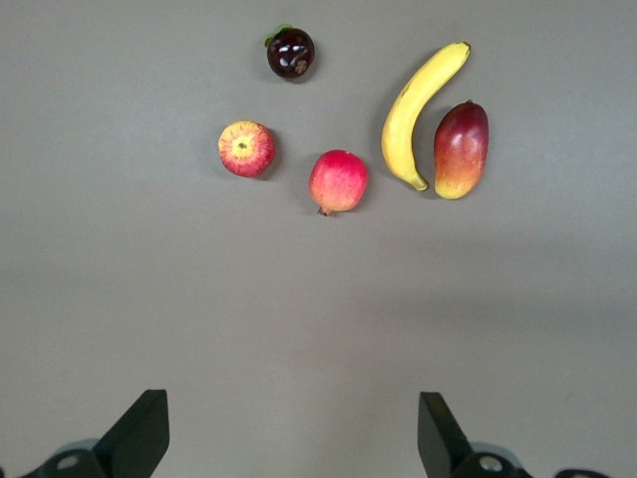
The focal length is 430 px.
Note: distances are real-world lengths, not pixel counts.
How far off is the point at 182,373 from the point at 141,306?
0.122 metres

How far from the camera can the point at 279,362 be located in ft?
2.104

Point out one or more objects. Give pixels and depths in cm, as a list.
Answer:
- banana [405, 113]: 53.9 cm

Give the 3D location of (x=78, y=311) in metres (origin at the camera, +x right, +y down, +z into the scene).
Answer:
(-0.369, 0.112, 0.649)

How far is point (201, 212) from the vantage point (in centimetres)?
61.7

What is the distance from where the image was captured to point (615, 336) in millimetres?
605

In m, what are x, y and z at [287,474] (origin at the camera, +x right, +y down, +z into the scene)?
(-0.050, 0.377, 0.667)

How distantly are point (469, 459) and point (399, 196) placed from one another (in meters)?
0.511

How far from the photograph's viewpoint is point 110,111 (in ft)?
1.981

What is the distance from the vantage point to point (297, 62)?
21.12 inches

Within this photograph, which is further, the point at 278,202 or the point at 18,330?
the point at 18,330

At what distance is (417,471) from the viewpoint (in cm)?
65.3

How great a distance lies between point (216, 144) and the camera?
60.2 cm

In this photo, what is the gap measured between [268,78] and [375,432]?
1.786 ft

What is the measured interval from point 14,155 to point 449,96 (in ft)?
2.046

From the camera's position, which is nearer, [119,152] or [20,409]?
[119,152]

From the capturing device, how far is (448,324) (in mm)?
618

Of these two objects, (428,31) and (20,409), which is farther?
(20,409)
